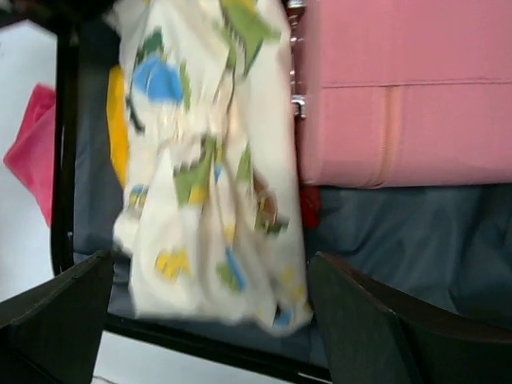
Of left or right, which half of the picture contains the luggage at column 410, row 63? Right.
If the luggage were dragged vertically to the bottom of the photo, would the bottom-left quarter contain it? No.
